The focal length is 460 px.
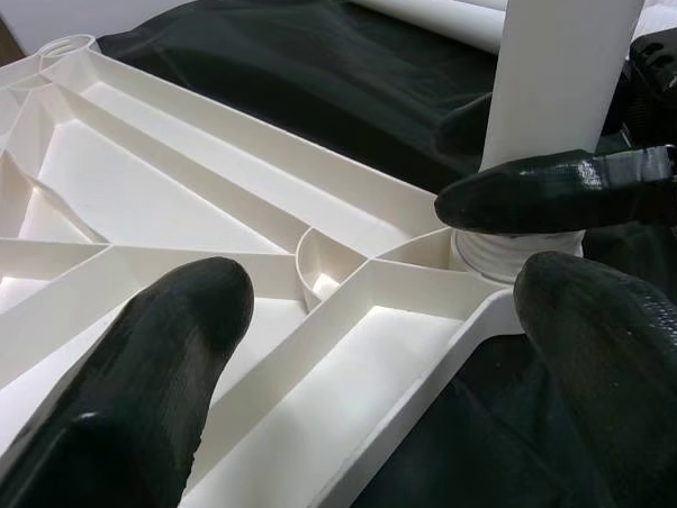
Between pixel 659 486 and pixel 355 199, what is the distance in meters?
0.210

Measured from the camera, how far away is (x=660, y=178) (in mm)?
132

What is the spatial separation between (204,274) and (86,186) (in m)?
0.273

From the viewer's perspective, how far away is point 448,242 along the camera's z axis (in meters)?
0.202

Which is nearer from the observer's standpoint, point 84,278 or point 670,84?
point 670,84

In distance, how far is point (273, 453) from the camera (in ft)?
0.536

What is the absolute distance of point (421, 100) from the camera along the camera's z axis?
1.204 feet

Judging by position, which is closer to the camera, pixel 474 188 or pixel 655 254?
pixel 474 188

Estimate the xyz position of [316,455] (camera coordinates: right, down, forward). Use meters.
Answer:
(-0.008, 0.071, 0.161)

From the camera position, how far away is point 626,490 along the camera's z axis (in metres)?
0.067

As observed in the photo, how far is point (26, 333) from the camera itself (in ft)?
0.654

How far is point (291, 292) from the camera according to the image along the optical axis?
21.4 centimetres

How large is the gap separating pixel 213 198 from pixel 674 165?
0.740 feet

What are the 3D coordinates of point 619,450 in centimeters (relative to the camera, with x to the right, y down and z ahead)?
(4.2, 3.0, 6.8)

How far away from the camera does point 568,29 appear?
0.124 metres

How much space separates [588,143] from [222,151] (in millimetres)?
241

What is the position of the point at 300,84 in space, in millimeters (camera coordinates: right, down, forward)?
(-34, -151, 409)

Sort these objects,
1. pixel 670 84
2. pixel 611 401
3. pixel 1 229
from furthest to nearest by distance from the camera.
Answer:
pixel 1 229 → pixel 670 84 → pixel 611 401

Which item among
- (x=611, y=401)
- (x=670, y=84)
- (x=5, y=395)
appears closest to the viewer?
(x=611, y=401)

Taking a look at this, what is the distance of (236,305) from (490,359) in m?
0.139

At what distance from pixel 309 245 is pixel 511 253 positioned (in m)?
0.094

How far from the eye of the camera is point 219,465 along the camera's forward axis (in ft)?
0.529

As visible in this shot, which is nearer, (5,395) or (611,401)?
(611,401)
